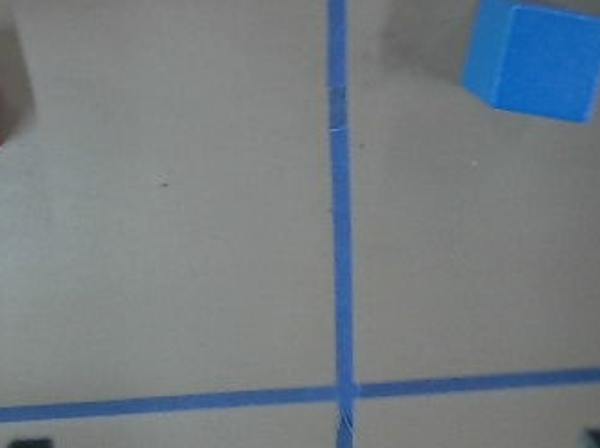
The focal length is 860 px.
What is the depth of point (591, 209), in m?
0.47
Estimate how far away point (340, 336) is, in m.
0.48
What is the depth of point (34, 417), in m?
0.49
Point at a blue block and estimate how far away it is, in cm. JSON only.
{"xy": [536, 59], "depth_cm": 39.8}
